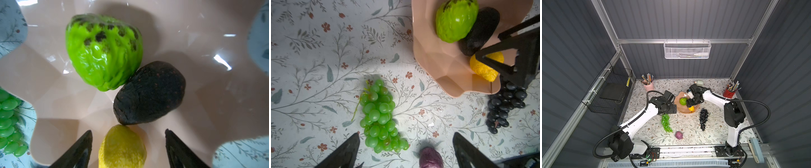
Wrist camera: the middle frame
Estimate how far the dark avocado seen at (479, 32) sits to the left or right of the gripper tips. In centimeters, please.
14.5 centimetres right
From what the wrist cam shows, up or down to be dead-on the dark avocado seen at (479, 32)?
up
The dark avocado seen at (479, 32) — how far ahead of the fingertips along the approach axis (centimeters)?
14.5 centimetres
